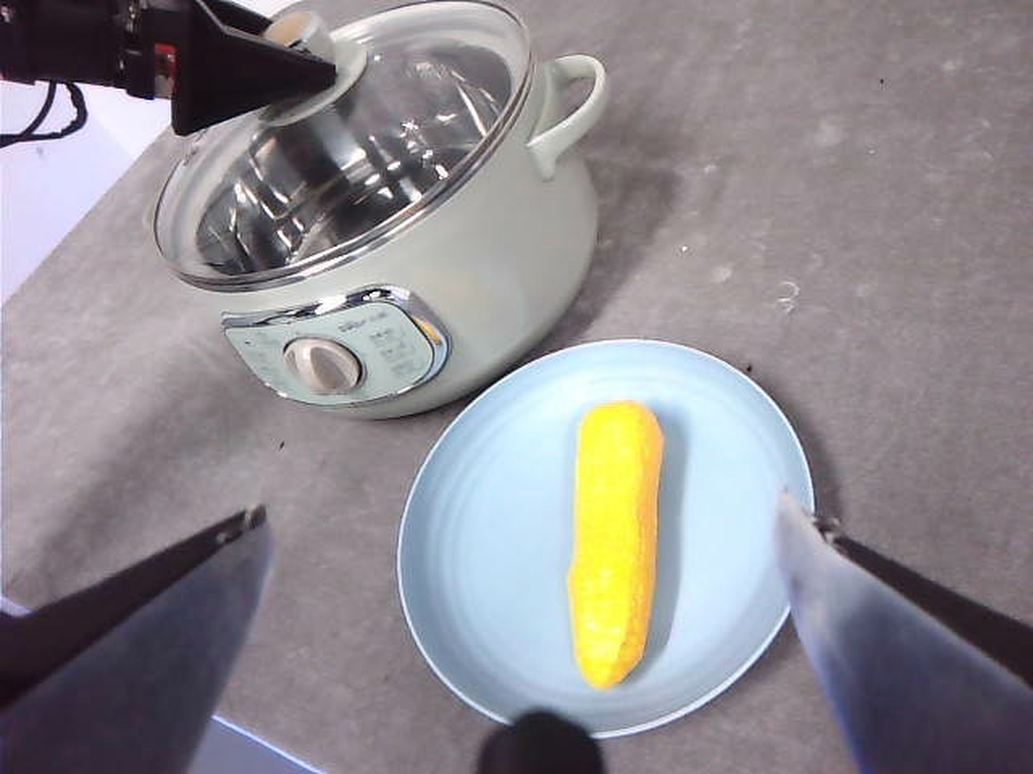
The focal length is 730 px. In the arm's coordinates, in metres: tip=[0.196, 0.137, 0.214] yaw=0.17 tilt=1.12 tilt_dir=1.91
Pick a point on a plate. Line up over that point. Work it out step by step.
Plate: pixel (485, 534)
Spot straight below the gripper: below the image
Error right in the image ~ -0.091 m
Error up in the image ~ 0.122 m
Image right, in the arm's axes = (cos(yaw), sin(yaw)) = (cos(0.17), sin(0.17)) = (0.986, 0.169)
Image up, in the arm's axes = (-sin(yaw), cos(yaw)) = (-0.169, 0.986)
Move = error right * image right + error up * image up = -0.091 * (0.986, 0.169) + 0.122 * (-0.169, 0.986) = (-0.110, 0.105) m
New position = tip + move = (0.196, 0.137) + (-0.110, 0.105) = (0.086, 0.242) m
Distance to move = sqrt((-0.110)**2 + 0.105**2) = 0.152 m
Lined up already (within 0.02 m)? 0.152 >= 0.02, so no
